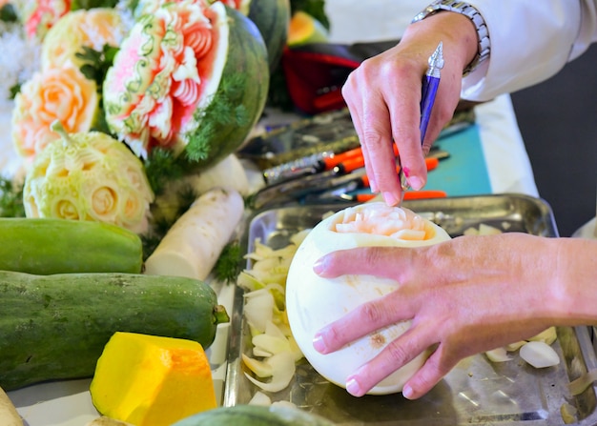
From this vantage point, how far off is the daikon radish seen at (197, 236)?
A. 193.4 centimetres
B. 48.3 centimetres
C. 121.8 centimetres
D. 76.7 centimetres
C
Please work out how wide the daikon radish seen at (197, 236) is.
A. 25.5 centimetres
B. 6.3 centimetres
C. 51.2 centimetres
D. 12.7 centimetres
B
